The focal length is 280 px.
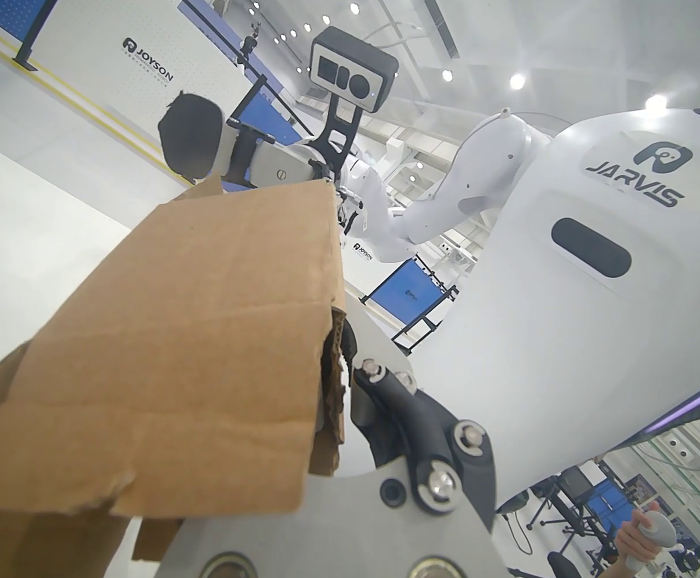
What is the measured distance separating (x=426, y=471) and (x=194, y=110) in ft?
0.83

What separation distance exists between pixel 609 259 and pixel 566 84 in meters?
5.65

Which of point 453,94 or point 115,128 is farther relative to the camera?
point 453,94

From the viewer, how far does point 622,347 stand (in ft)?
0.67

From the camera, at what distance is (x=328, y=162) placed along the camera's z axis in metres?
0.30

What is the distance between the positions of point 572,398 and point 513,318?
84 mm

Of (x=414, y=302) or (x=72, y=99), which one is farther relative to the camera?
(x=414, y=302)

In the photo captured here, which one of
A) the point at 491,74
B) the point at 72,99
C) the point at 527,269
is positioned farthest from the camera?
the point at 491,74

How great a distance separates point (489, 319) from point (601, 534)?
189.61 inches

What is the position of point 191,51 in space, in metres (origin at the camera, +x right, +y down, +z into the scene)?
(-1.236, -1.865, 2.035)

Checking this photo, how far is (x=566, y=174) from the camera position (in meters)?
0.25

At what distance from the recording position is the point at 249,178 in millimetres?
241

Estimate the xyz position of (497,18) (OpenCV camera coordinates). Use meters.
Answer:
(2.119, -3.876, 3.843)

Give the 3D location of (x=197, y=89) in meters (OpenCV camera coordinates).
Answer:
(-1.268, -1.672, 2.203)

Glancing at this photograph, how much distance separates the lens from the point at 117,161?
186.9cm

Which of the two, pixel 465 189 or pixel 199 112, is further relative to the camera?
pixel 465 189

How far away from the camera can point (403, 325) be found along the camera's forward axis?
183.00 inches

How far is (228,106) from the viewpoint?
2.36 meters

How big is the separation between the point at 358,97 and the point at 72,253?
1.452 ft

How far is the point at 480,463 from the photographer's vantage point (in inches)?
2.62

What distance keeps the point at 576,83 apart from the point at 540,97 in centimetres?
54.9

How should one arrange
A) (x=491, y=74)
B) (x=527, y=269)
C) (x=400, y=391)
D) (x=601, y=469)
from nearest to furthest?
(x=400, y=391), (x=527, y=269), (x=601, y=469), (x=491, y=74)

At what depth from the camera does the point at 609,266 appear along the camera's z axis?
0.695 ft
